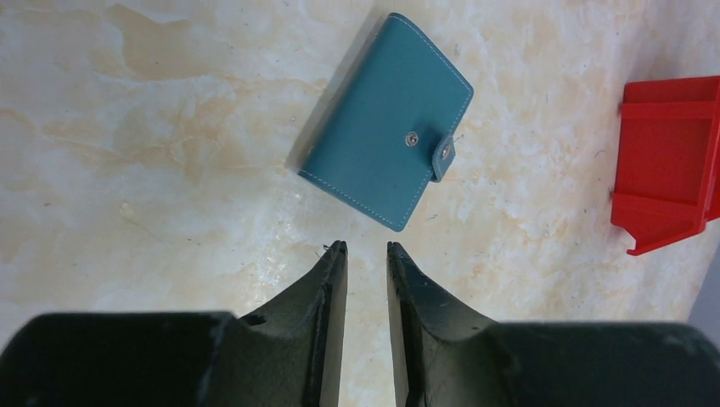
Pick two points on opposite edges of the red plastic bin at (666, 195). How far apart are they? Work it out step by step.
Actual size ≈ 15.3 cm
Edge pixels: (665, 80), (665, 245)
Size in pixels = 245 - 80 = 165 px
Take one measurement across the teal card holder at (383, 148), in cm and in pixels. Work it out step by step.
Actual size ≈ 10.4 cm
Edge pixels: (351, 205), (441, 52)
Size in pixels = sqrt((441 - 351)^2 + (205 - 52)^2) = 178 px
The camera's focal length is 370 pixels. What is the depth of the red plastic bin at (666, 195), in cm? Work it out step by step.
Distance from the camera = focal length * actual size / size in pixels = 370 * 15.3 / 165 = 34.3 cm
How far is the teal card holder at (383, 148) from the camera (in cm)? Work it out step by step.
Distance from the camera = focal length * actual size / size in pixels = 370 * 10.4 / 178 = 21.6 cm
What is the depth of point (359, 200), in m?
0.21
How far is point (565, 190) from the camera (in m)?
0.34
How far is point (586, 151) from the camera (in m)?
0.34
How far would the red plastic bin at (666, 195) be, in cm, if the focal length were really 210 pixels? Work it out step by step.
Distance from the camera = focal length * actual size / size in pixels = 210 * 15.3 / 165 = 19.5 cm
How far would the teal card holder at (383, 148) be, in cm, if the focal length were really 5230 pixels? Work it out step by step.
Distance from the camera = focal length * actual size / size in pixels = 5230 * 10.4 / 178 = 305.6 cm
